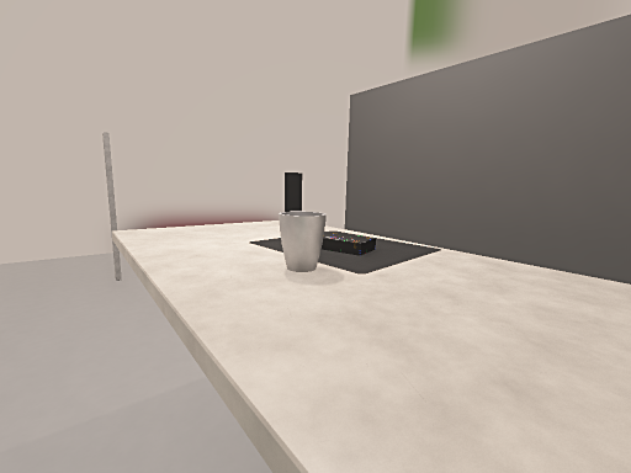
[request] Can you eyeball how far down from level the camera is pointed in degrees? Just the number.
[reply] 10
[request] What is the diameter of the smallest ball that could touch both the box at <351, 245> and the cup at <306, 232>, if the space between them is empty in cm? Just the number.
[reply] 11
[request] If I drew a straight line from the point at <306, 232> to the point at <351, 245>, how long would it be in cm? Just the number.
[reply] 18
